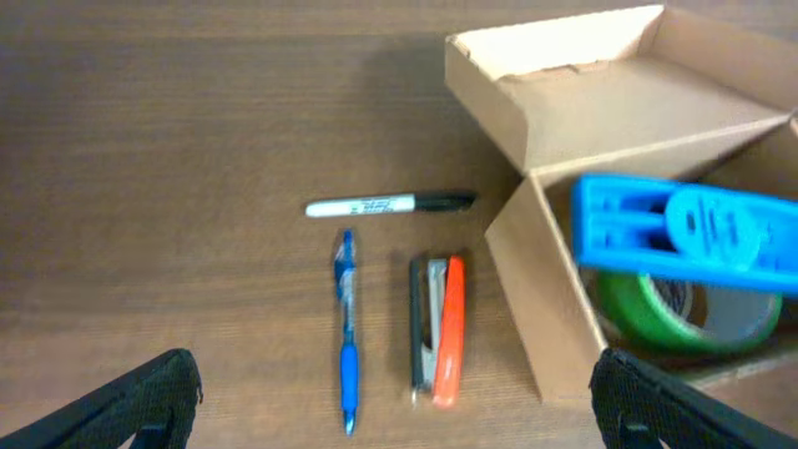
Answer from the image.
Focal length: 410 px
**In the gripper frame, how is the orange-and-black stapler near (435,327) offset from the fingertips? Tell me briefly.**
Go 2.5 cm right, 11.8 cm down and 15.5 cm forward.

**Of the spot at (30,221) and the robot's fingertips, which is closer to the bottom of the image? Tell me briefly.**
The robot's fingertips are nearer the bottom of the image than the spot at (30,221).

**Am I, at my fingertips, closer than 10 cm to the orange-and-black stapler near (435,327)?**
No.

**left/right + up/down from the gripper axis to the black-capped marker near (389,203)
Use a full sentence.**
It's 0.9 cm left and 5.7 cm down in the gripper's frame.

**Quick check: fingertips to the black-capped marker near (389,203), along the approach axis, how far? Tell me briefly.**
The black-capped marker near (389,203) is 23.2 cm ahead.

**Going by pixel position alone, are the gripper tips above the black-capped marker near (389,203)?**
No.

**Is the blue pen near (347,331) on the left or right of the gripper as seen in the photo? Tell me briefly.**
I'd say left.

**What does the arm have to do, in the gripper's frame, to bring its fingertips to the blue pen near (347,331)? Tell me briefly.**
You'd move 3.8 cm left, 12.4 cm down and 15.7 cm forward.

